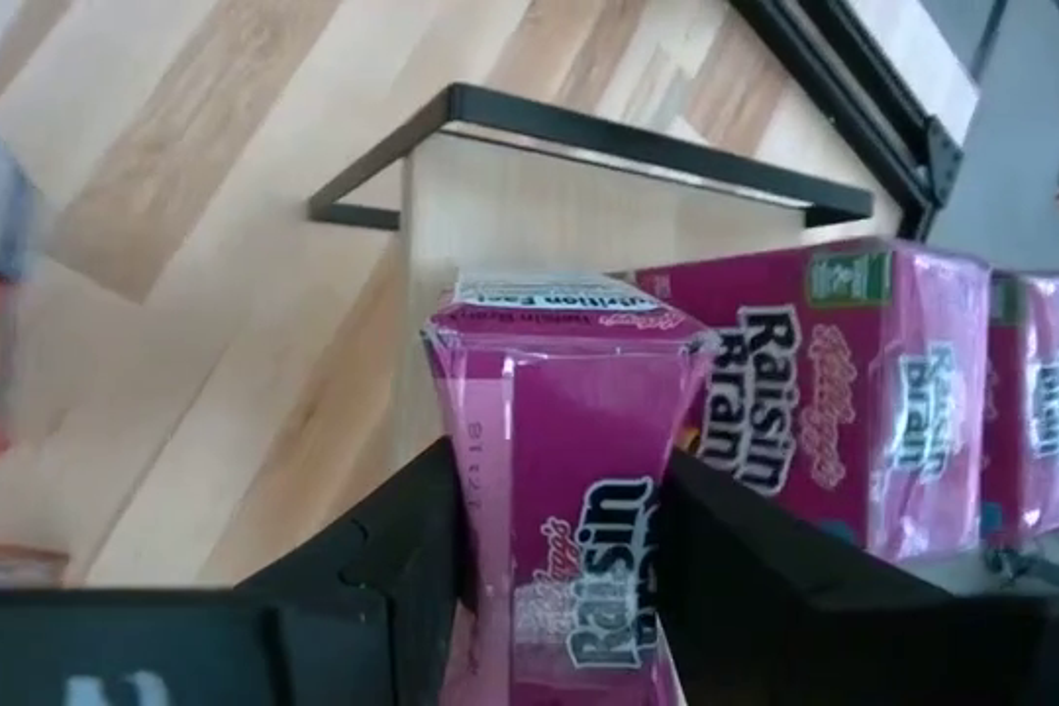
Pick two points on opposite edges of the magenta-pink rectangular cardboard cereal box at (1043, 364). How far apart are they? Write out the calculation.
Physical size ≈ 6.7 cm
Edge pixels: (1043, 273), (1043, 532)
Size in pixels = 532 − 273 = 259 px
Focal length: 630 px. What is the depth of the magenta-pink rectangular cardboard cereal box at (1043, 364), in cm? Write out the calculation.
Distance = focal length × physical size ÷ size in pixels = 630 × 6.7 ÷ 259 = 16.3 cm
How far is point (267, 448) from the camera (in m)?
0.323
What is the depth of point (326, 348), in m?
0.336
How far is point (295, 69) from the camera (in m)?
0.324
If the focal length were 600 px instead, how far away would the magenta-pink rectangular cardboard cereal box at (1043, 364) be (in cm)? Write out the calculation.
Distance = focal length × physical size ÷ size in pixels = 600 × 6.7 ÷ 259 = 15.5 cm
